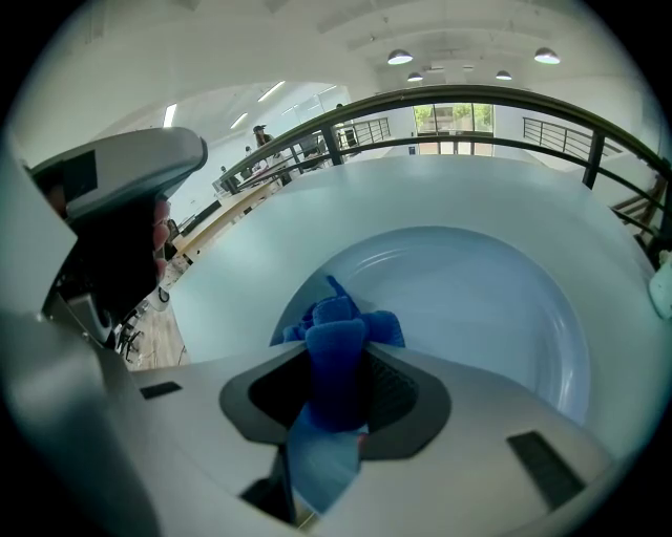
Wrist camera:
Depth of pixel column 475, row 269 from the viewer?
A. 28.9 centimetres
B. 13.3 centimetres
B. 13.3 centimetres
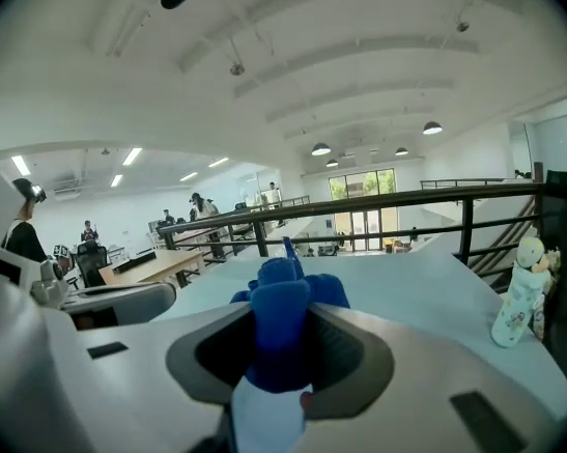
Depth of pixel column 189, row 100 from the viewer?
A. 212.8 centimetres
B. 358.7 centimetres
A. 212.8 centimetres
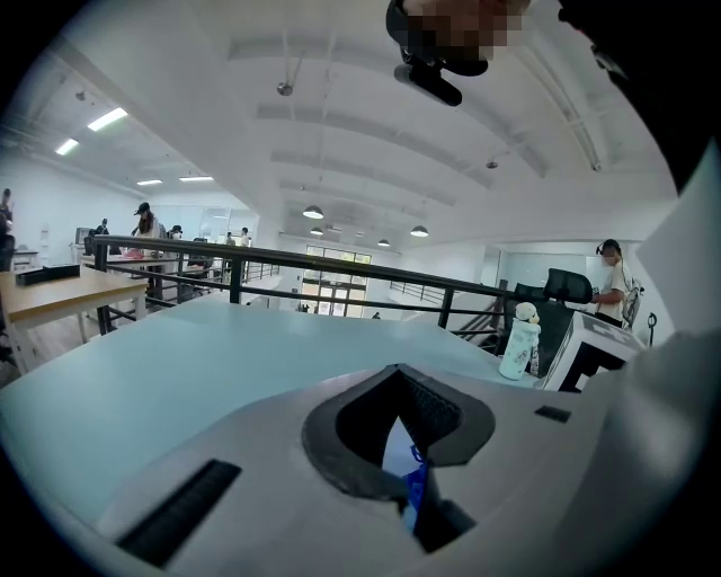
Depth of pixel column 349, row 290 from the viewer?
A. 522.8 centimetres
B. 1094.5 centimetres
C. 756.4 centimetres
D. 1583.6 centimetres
C. 756.4 centimetres
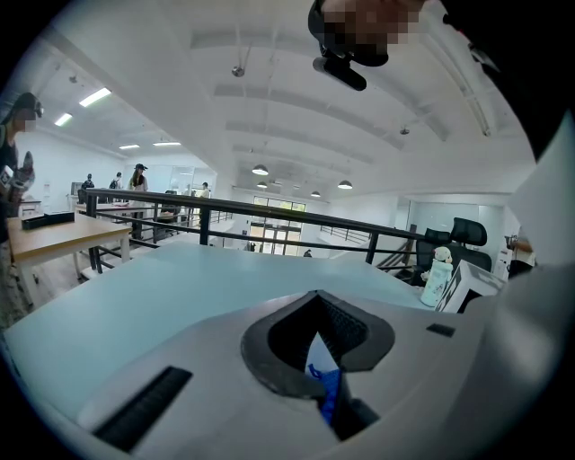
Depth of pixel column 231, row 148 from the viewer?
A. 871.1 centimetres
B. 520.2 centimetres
B. 520.2 centimetres
